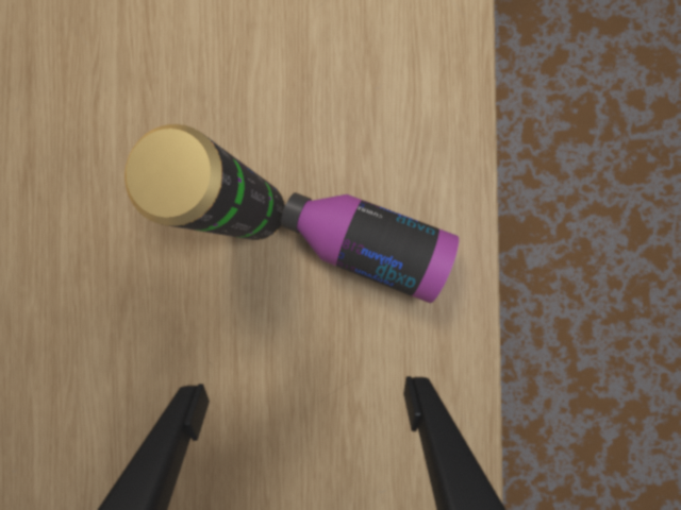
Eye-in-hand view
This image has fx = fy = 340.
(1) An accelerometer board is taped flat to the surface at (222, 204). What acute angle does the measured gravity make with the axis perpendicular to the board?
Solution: 90 deg.
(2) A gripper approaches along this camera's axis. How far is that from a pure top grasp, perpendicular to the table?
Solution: 6 deg.
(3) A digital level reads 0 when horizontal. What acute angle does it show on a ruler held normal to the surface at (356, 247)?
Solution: 72 deg.
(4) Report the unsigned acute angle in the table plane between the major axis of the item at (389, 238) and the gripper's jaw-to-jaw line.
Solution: 23 deg.
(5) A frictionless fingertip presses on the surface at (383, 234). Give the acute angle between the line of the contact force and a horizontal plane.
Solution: 76 deg.
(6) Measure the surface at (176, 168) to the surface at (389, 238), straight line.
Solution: 0.139 m.
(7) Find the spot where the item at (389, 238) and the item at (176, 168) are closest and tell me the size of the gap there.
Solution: 0.008 m.
